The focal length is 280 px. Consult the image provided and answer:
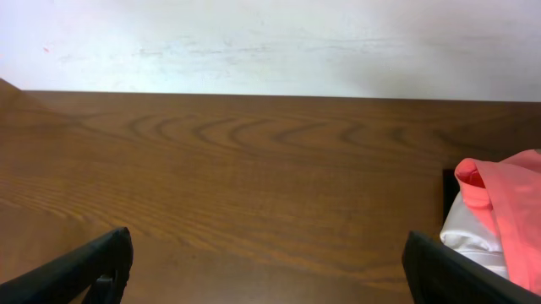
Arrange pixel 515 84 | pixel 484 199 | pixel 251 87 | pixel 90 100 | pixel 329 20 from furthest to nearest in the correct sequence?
pixel 90 100 > pixel 251 87 > pixel 515 84 > pixel 329 20 > pixel 484 199

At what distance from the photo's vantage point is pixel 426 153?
0.490 metres

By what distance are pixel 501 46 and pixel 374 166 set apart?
10.04 inches

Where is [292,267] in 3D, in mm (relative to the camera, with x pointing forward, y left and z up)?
(468, -41, -200)

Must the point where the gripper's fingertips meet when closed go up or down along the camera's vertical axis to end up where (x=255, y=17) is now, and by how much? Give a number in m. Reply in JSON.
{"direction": "up", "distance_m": 0.251}

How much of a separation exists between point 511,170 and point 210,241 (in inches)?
18.50

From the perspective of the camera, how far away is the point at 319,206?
1.641 ft

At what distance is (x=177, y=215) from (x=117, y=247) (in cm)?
51.0

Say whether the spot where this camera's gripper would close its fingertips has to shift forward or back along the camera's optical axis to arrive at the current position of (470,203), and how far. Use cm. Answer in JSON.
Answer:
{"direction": "forward", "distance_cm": 24.4}

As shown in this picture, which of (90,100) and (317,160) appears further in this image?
(90,100)

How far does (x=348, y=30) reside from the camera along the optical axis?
1.398ft

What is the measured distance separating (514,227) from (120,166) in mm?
721

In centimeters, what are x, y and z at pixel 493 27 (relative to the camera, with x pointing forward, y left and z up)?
(37.2, -30.8, 16.9)

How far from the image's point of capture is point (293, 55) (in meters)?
0.500

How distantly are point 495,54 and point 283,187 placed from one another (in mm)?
400

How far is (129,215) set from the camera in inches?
23.40

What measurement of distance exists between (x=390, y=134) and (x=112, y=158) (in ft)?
2.110

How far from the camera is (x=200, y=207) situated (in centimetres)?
56.0

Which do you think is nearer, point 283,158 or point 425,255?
point 425,255

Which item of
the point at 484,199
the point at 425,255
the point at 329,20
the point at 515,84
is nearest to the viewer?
the point at 425,255

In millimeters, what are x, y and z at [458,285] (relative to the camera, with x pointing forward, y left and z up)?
(69, -49, -35)

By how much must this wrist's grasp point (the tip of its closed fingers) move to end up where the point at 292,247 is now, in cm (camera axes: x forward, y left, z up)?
(38.8, -4.3, -13.5)

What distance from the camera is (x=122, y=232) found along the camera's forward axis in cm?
9.1

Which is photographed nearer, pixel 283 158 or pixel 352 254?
pixel 352 254

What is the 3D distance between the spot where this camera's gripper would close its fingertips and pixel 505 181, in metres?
0.346

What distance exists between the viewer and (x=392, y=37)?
0.421 m

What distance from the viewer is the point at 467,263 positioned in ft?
0.231
